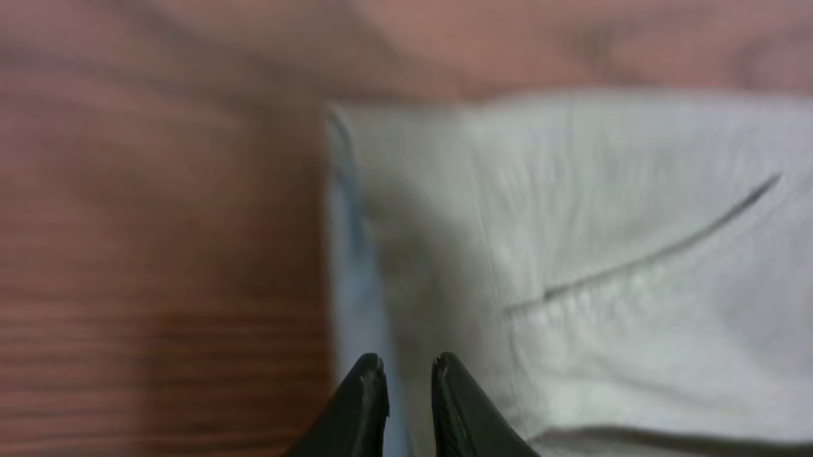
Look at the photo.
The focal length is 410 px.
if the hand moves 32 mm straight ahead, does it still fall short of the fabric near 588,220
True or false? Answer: True
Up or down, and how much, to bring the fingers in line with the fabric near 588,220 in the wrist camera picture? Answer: 5 mm up
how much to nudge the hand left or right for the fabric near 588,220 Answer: 70 mm to the right
